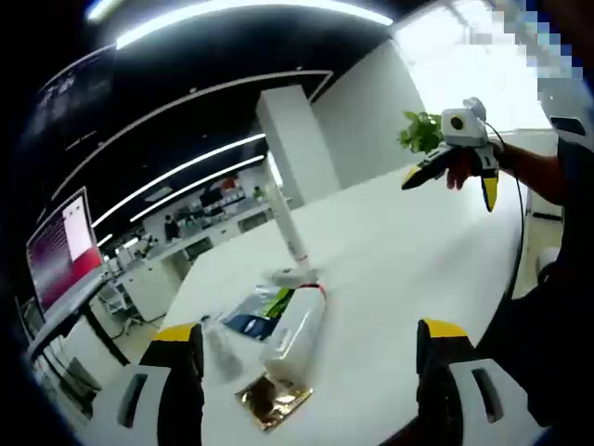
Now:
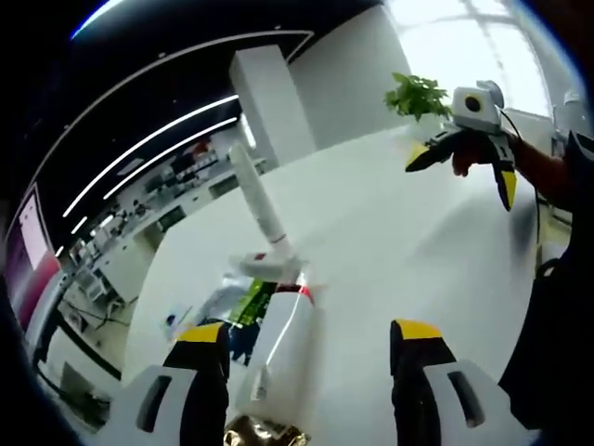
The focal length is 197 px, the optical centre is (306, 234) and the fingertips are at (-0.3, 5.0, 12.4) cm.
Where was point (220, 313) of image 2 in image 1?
[252, 311]
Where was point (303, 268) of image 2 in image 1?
[320, 276]
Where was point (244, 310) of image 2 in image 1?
[272, 308]
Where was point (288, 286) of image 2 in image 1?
[308, 284]
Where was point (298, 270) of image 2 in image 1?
[316, 279]
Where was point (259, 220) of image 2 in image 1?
[288, 243]
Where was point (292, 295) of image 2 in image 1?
[311, 290]
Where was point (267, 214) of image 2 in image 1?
[295, 238]
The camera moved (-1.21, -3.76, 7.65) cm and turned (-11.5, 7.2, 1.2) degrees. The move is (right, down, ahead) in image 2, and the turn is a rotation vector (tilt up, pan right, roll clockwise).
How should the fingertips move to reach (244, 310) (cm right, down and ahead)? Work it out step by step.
Match in image 1: (272, 308)
Lens distortion: small
Without the rotation = (272, 308) rotated by (11.5, -7.2, -1.2) degrees = (249, 268)
Shift in y = 268 − 310 = -42 px
Pixels from centre = 268 − 234 = 34 px
Depth = (focal length × move down − pixels from centre × move ahead) ÷ shift = (197 × (-3.76) − 34 × 7.65) ÷ (-42) = (-740.72 − 260.1) ÷ (-42) = -1000.82 ÷ (-42) = 23.8 cm
Right of the camera ≈ -8.2 cm
Down from the camera ≈ 10.1 cm
Offset = (right, down, depth) − fingertips = (-8.2, 10.1, 23.8) − (-0.3, 5.0, 12.4) = (-7.9, 5.1, 11.4) cm
Between the fingers? no
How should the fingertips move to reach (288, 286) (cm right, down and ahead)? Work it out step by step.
Match in image 1: (308, 284)
Lens distortion: small
Without the rotation = (308, 284) rotated by (11.5, -7.2, -1.2) degrees = (284, 244)
Shift in y = 244 − 286 = -42 px
Pixels from centre = 244 − 234 = 10 px
Depth = (focal length × move down − pixels from centre × move ahead) ÷ shift = (197 × (-3.76) − 10 × 7.65) ÷ (-42) = (-740.72 − 76.5) ÷ (-42) = -817.22 ÷ (-42) = 19.5 cm
Right of the camera ≈ -1.9 cm
Down from the camera ≈ 5.3 cm
Offset = (right, down, depth) − fingertips = (-1.9, 5.3, 19.5) − (-0.3, 5.0, 12.4) = (-1.6, 0.3, 7.1) cm
Between the fingers? no
